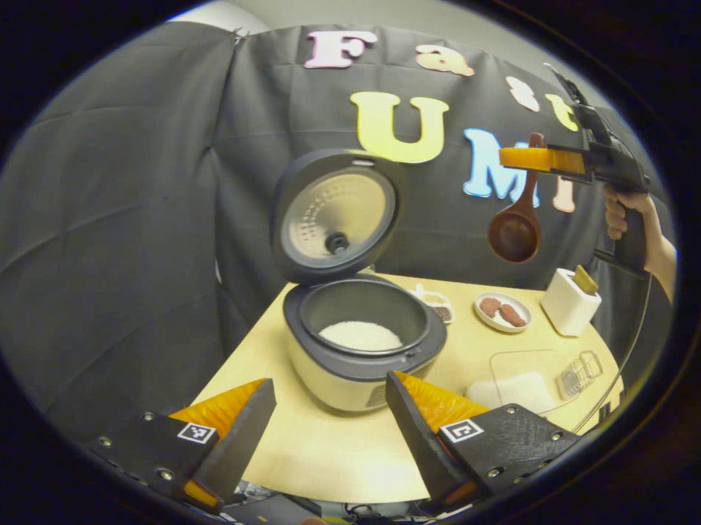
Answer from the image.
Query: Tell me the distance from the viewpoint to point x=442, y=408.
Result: 8.7 cm
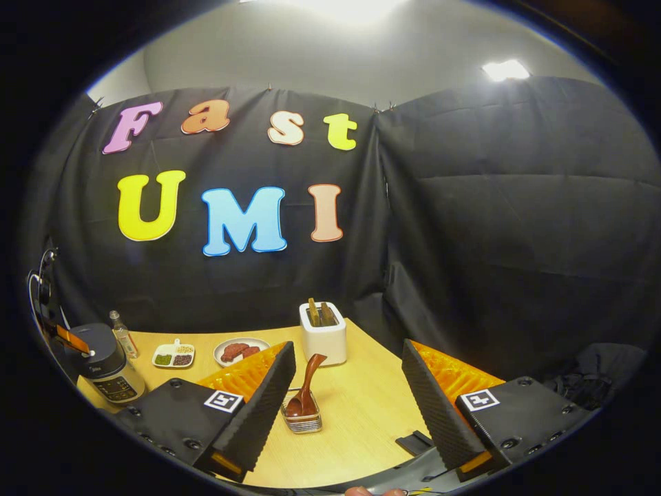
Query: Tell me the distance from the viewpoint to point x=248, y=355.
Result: 61.2 cm
